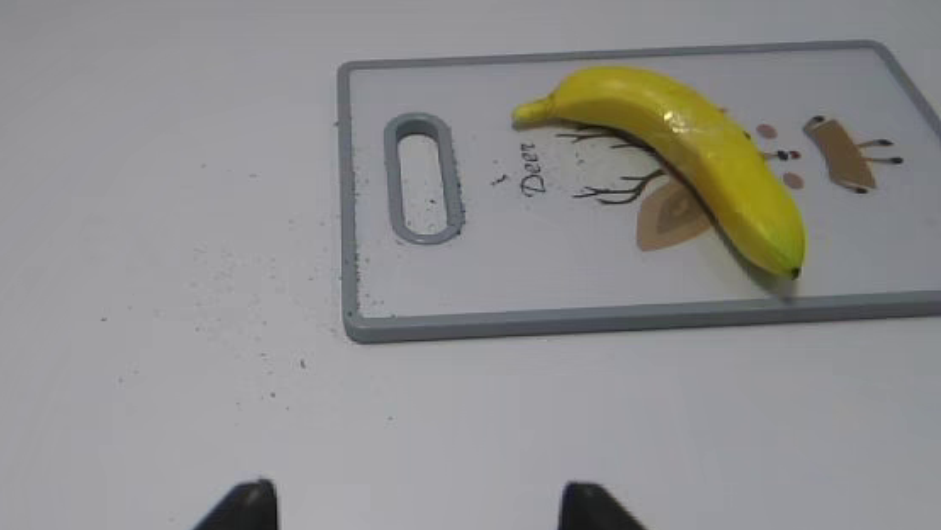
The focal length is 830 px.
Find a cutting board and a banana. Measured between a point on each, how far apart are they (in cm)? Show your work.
Cutting board: at (546, 230), depth: about 45.1 cm
Banana: at (697, 140), depth: about 44.5 cm
Difference in the image plane: about 9.2 cm
Depth difference = 45.1 - 44.5 = 0.6 cm
Total distance = sqrt(difference in the image plane^2 + depth difference^2) = sqrt(9.2^2 + 0.6^2) = 9.2 cm
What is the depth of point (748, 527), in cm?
34.6
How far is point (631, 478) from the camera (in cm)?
36.2
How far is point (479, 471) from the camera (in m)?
0.366
